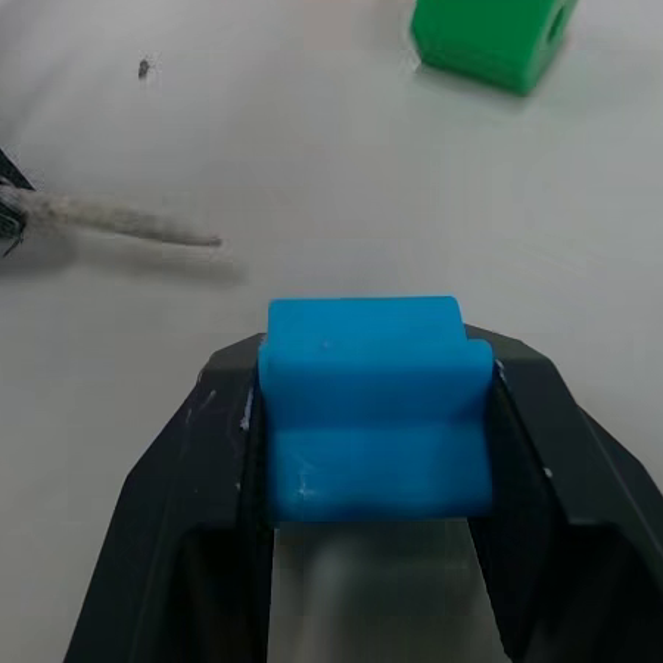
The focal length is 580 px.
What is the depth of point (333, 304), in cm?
8.3
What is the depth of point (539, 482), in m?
0.060
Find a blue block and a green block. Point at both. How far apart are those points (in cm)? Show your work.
Blue block: at (373, 397), depth ≈ 7.3 cm
Green block: at (494, 15), depth ≈ 12.8 cm
Gap across the image ≈ 8.4 cm
Depth gap = 12.8 - 7.3 = 5.5 cm
Straight-line distance = sqrt(gap across the image^2 + depth gap^2) = sqrt(8.4^2 + 5.5^2) = 10.0 cm
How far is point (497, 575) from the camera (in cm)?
7.2
